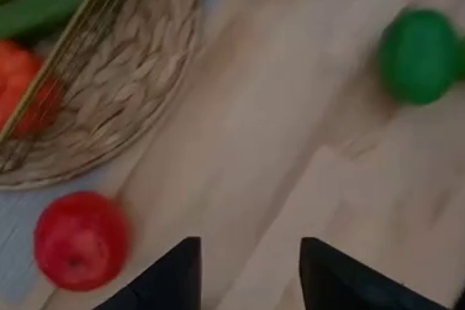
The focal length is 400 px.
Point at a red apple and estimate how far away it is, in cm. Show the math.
Pixel: (82, 242)
Edges: (82, 192), (82, 290)
Apparent span = 290 - 192 = 98 px
Physical span: about 8.0 cm
Distance from the camera = focal length * physical span / apparent span = 400 * 8.0 / 98 = 32.7 cm
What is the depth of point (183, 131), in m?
0.387
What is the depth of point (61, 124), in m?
0.367
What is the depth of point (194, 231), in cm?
38.6
